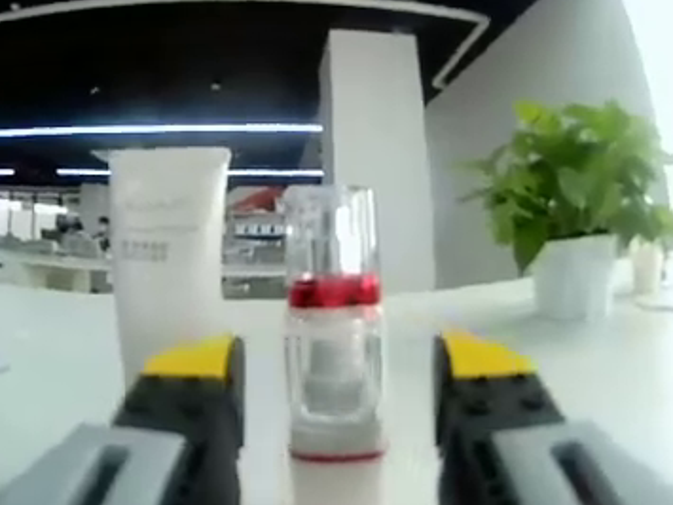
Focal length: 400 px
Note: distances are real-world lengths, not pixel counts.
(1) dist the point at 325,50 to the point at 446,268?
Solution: Roughly 2.47 metres
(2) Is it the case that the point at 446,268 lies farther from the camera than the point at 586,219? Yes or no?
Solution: Yes
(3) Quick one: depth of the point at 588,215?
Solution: Roughly 0.46 metres
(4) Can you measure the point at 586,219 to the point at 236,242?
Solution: Roughly 5.34 metres
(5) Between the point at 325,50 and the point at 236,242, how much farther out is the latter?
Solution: Roughly 2.40 metres
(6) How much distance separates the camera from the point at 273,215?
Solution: Roughly 5.62 metres
